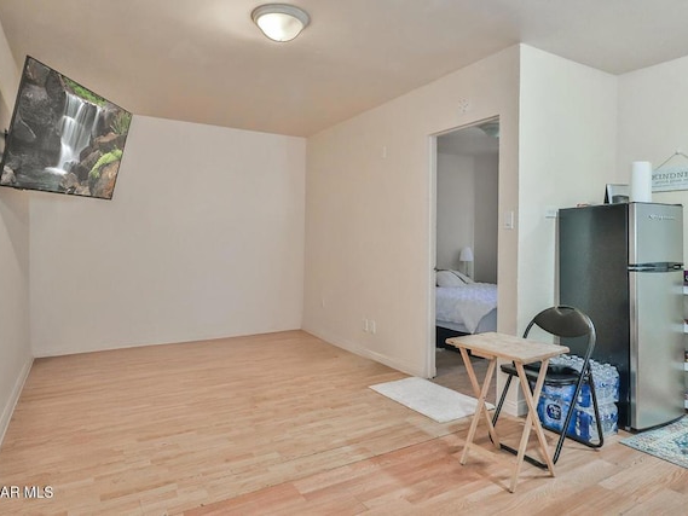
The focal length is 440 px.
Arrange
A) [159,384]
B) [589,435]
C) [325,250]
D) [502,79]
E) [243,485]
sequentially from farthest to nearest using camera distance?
[325,250] > [159,384] > [502,79] > [589,435] > [243,485]

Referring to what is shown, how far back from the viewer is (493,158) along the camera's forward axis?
23.5 feet

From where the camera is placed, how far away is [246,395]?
11.4 ft

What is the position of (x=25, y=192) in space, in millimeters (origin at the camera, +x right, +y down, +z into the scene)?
(-2981, -613, 4219)

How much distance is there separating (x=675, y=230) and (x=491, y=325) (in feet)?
6.40

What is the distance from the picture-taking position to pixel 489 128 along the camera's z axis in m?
4.28

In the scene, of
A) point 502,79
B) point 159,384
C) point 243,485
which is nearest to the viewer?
point 243,485

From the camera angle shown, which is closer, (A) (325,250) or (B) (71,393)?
(B) (71,393)

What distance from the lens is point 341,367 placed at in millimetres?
4251

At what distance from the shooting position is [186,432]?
2.82 meters

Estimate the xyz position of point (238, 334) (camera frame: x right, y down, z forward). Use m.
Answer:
(-1.33, 0.96, 5.65)

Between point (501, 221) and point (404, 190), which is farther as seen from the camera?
point (404, 190)

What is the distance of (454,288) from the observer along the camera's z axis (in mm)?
5336

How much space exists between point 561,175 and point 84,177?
11.5ft

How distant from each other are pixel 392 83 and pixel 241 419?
296 cm

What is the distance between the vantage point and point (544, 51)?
123 inches

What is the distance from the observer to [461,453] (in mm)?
2506

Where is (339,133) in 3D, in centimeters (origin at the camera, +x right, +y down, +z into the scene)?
(-5, -146, 522)

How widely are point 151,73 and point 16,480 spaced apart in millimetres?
3023

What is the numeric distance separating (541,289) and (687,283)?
1.05 m

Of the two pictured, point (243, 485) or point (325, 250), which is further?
point (325, 250)

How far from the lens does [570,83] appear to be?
330cm

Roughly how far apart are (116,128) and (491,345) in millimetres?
3103
